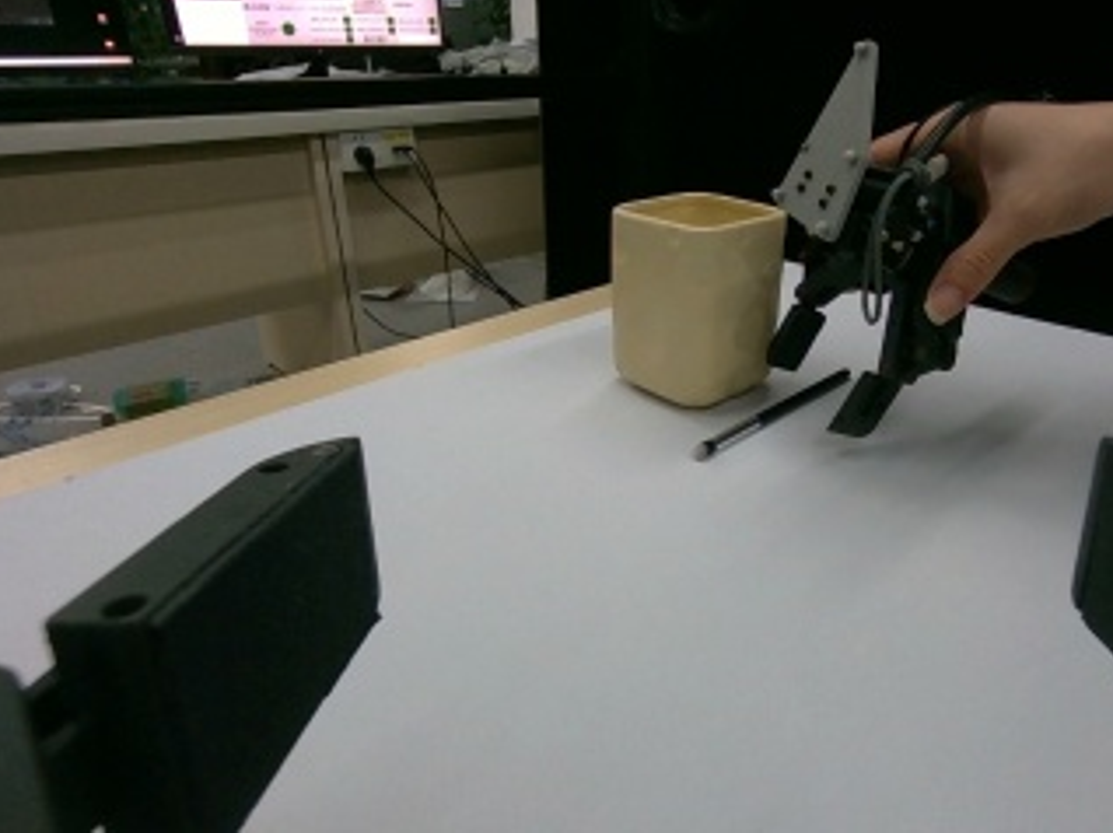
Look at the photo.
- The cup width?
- The true width of the cup is 3.9in.
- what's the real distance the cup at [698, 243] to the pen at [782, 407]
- The pen at [782, 407] lies at a distance from the cup at [698, 243] of about 4.5in.
